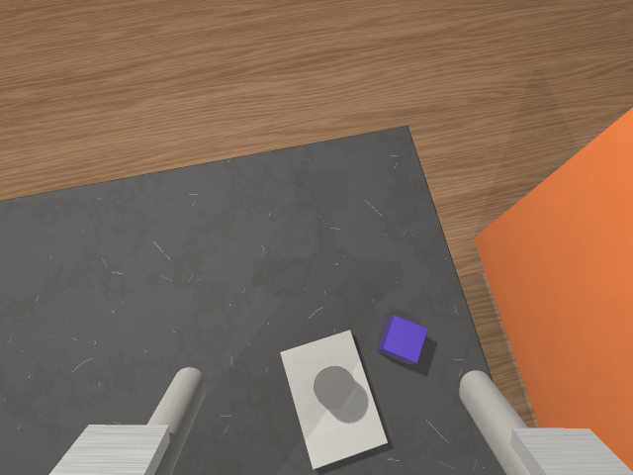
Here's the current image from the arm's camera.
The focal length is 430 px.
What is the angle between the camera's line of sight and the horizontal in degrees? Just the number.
72
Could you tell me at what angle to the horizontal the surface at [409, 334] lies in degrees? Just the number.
0
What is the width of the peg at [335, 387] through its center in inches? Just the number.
1.3
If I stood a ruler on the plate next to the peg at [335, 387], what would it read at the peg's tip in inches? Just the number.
1.3
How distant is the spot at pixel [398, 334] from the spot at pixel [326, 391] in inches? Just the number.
3.2
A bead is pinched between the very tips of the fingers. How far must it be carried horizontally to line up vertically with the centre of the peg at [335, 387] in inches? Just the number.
0.6
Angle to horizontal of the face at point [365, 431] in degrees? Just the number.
0
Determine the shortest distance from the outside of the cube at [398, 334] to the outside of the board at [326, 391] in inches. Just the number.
0.8
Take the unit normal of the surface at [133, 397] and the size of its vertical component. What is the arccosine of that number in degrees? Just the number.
0
